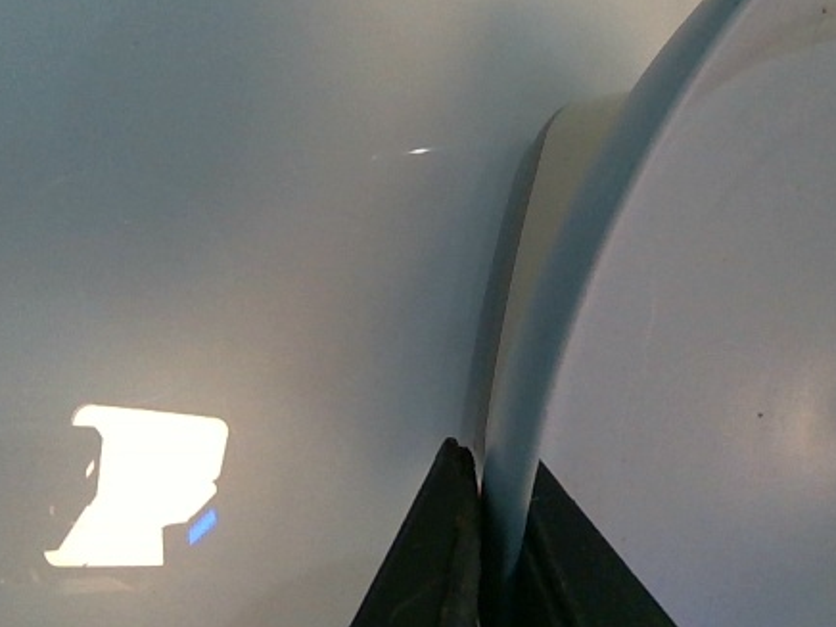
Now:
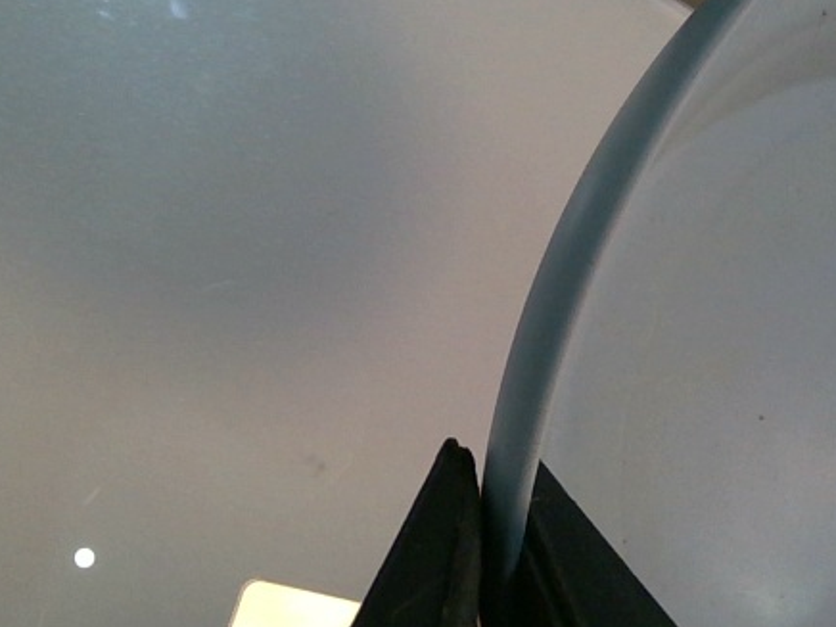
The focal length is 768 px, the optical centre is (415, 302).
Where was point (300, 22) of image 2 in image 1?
out of view
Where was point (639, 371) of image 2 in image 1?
moved
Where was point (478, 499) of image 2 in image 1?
on the gripper
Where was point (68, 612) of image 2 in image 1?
out of view
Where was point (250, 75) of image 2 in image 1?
out of view
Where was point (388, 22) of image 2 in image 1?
out of view
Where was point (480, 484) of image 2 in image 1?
on the gripper
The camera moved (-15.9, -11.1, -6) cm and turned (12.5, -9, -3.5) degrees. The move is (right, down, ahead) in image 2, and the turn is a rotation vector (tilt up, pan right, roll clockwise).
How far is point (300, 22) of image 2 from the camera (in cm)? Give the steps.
In image 1: out of view, so can't triangulate
Depth by eye: about 38.3 cm
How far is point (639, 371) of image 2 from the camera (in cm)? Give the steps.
In image 1: it moved, so can't triangulate
Depth by eye: about 12.2 cm
